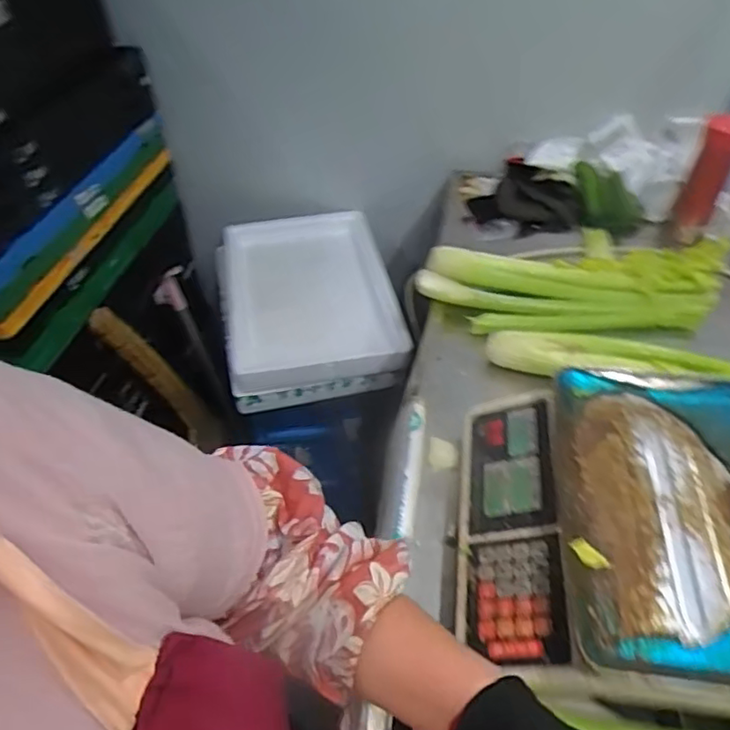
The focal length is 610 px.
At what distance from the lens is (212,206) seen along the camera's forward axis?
163.7cm

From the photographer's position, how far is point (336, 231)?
1.256 m

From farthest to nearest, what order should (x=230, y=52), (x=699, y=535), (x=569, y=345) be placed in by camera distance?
(x=230, y=52) > (x=569, y=345) > (x=699, y=535)

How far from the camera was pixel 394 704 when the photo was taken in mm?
360

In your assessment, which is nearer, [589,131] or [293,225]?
[589,131]

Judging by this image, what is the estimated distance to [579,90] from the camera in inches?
41.30

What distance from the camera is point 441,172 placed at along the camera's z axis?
118.9 cm

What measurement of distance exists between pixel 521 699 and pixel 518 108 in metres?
0.973

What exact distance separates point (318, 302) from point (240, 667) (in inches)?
39.93

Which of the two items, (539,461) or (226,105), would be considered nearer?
(539,461)

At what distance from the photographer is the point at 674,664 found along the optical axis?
0.470 metres

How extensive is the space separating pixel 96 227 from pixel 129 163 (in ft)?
0.522

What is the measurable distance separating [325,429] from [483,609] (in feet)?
2.384

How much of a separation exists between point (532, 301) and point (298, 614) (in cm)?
64.7

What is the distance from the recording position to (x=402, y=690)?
35.8 cm

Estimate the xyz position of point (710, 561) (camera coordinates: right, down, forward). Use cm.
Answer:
(30.1, 17.1, 53.1)

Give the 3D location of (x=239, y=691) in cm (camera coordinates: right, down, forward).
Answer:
(-5.5, 14.3, 26.7)

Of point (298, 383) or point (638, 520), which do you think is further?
point (298, 383)

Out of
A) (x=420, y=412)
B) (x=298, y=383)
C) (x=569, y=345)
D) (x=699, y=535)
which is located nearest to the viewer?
(x=699, y=535)

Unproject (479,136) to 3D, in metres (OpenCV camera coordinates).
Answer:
(0.209, -0.419, 1.117)

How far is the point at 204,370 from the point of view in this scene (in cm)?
135.4

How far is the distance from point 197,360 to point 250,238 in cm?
29.4

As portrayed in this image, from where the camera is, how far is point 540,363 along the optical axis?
2.659 ft
